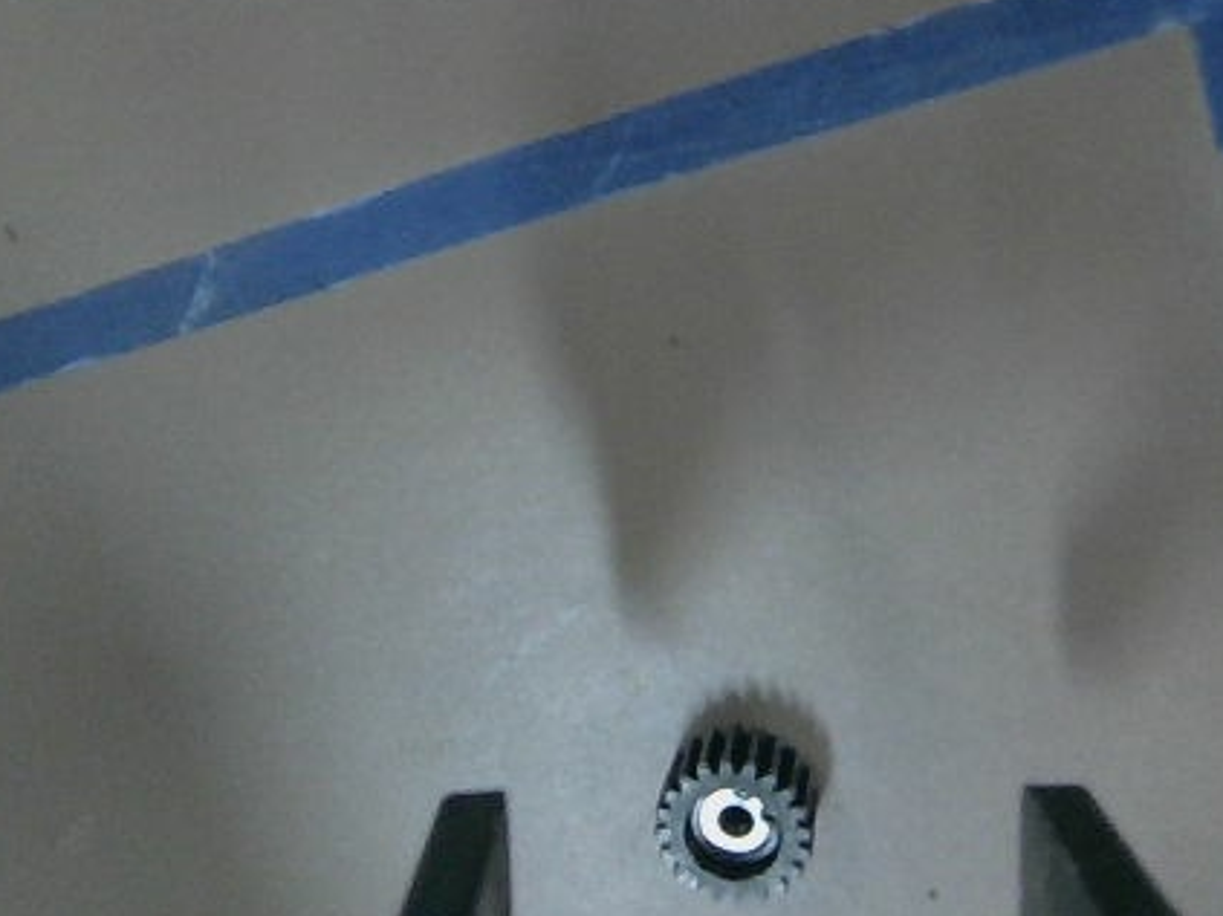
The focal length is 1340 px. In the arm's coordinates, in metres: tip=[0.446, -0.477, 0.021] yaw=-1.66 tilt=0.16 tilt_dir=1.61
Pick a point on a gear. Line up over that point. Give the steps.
Gear: pixel (735, 813)
Spot straight below the gripper: (777, 769)
Offset right in the picture ≈ -0.006 m
Offset up in the picture ≈ -0.007 m
Picture right, in the arm's axes = (cos(yaw), sin(yaw)) = (cos(-1.66), sin(-1.66)) = (-0.089, -0.996)
Picture up, in the arm's axes = (-sin(yaw), cos(yaw)) = (0.996, -0.089)
Move = offset right · picture right + offset up · picture up = -0.006 · (-0.089, -0.996) + (-0.007) · (0.996, -0.089) = (-0.006, 0.007) m
Goal = tip + move = (0.446, -0.477) + (-0.006, 0.007) = (0.440, -0.470) m
Length of the move = √((-0.006)² + 0.007²) = 0.009 m
Lined up before moving (within 0.02 m)? 0.009 < 0.02, so yes
